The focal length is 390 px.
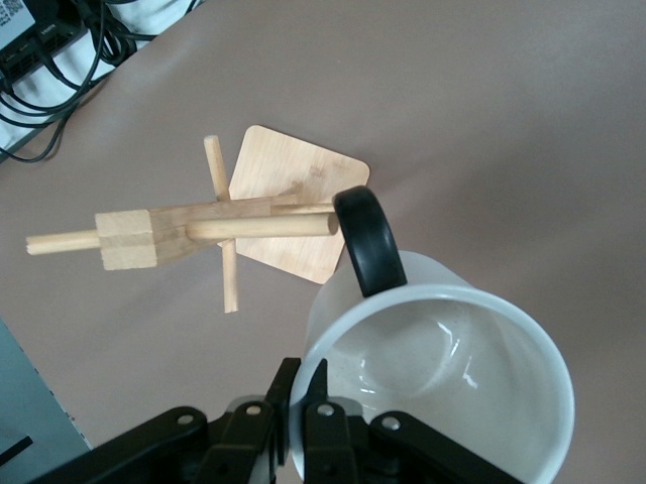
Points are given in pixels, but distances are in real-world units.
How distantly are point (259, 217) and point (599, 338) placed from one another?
490 millimetres

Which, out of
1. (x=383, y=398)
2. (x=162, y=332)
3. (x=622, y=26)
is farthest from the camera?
(x=162, y=332)

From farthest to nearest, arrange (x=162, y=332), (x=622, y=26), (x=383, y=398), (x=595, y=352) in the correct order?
(x=162, y=332) → (x=595, y=352) → (x=622, y=26) → (x=383, y=398)

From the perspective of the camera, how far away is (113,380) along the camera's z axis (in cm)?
57.1

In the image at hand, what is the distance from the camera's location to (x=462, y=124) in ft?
1.513

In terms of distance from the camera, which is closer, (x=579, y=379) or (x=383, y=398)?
(x=383, y=398)

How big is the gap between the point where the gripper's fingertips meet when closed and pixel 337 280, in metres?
0.055

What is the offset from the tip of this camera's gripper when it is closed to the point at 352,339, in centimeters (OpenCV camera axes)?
(2.5, -1.1, 5.1)

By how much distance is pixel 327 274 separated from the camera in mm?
498

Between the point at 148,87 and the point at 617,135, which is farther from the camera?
the point at 148,87

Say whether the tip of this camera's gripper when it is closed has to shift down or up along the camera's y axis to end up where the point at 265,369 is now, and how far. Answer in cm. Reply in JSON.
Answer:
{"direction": "down", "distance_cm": 10.8}

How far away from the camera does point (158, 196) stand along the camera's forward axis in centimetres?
52.0

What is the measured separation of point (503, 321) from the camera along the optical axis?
164mm

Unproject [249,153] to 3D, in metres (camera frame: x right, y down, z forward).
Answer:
(-0.095, -0.115, 0.487)

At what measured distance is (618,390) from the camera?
486 mm

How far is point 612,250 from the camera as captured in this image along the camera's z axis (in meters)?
0.462

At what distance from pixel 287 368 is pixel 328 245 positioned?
345 mm

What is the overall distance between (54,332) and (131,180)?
10.31 inches

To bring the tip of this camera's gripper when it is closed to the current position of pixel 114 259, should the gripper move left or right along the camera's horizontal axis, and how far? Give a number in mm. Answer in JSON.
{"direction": "left", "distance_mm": 81}

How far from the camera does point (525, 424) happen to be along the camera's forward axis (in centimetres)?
15.2

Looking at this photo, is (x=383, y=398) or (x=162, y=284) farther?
(x=162, y=284)

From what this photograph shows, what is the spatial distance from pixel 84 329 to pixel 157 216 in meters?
0.502

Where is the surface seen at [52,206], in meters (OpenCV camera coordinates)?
(-0.382, -0.056, 0.541)

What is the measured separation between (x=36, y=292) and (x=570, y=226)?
0.728m

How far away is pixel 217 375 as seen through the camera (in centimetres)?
54.9

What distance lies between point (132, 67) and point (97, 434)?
533 mm

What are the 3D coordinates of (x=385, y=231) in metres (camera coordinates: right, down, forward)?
(0.019, -0.005, 0.130)
